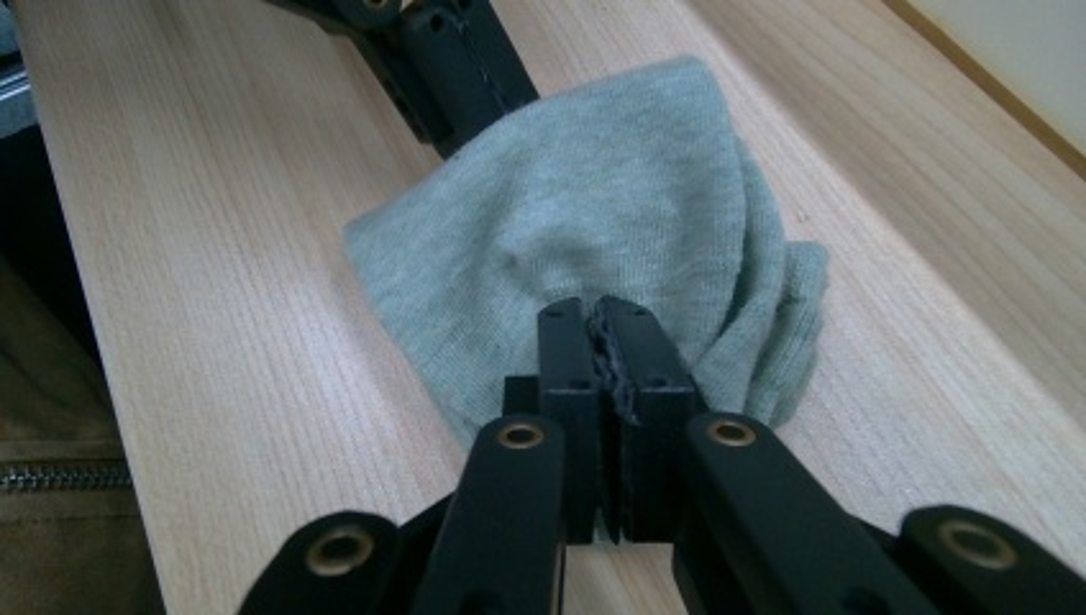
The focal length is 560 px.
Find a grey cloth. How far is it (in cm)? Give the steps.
Pixel: (600, 198)
Edges: (437, 402), (766, 189)
Apparent span = √((766 - 437)² + (402 - 189)²) = 392 px
Real span ≈ 6.7 cm
Distance from the camera = focal length × real span / apparent span = 560 × 6.7 / 392 = 9.6 cm
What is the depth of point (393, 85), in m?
0.11
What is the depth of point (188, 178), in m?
0.15
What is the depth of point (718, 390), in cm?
8.9
